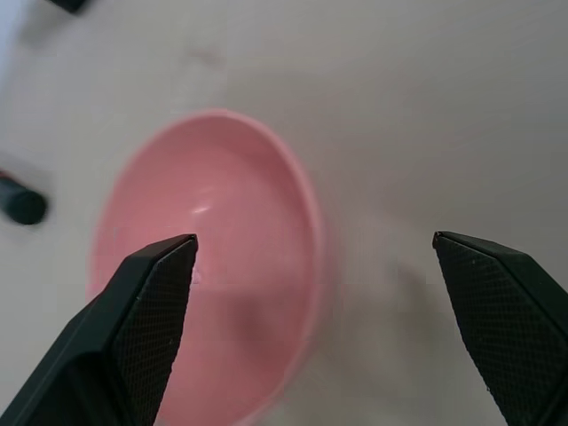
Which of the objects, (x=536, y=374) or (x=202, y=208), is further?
(x=202, y=208)

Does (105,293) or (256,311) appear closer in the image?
(105,293)

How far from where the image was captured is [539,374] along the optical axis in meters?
0.063

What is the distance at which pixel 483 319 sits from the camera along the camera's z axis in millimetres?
80

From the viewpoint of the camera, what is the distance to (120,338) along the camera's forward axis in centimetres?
5.9

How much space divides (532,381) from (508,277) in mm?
19

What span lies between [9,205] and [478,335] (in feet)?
1.444

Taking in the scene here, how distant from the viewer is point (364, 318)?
14.5 centimetres

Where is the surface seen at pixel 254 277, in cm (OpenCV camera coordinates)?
(-1.5, 3.2, 17.8)

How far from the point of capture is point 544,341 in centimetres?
6.1

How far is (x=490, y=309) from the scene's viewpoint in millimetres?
77

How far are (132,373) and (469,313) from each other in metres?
0.077

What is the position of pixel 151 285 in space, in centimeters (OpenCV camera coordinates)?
(-2.7, 1.4, 7.0)

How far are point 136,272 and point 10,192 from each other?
401mm

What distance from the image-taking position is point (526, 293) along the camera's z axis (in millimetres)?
66

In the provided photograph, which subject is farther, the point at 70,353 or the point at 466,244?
the point at 466,244

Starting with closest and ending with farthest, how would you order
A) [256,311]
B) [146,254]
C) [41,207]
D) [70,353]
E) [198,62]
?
1. [70,353]
2. [146,254]
3. [256,311]
4. [198,62]
5. [41,207]

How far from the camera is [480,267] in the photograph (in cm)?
8.1

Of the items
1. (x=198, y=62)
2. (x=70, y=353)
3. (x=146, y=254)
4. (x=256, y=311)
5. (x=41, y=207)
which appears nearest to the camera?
(x=70, y=353)

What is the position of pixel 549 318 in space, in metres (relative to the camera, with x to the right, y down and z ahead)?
(0.047, 0.018, 0.061)

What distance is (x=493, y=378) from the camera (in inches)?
2.99
